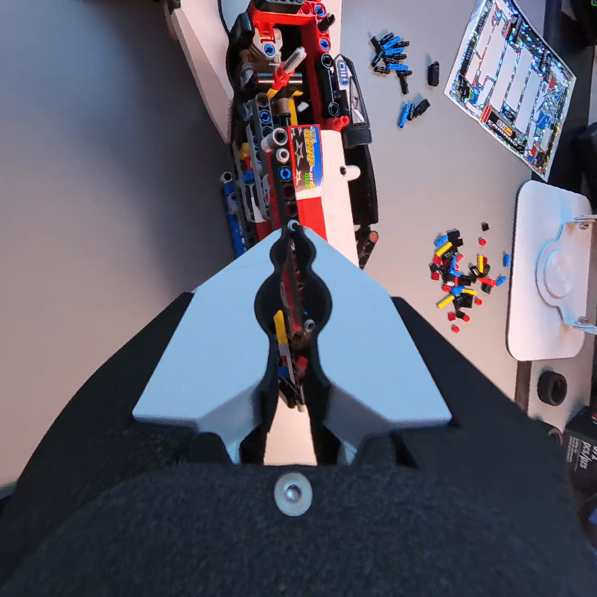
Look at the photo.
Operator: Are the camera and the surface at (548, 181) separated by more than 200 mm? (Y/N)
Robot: Y
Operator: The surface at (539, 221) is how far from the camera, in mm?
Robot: 415 mm
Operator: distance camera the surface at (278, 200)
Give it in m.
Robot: 0.159 m
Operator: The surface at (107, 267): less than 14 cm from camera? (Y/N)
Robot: N
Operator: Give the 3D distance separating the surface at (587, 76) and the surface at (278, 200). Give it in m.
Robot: 0.570 m
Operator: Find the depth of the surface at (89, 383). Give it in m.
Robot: 0.072 m
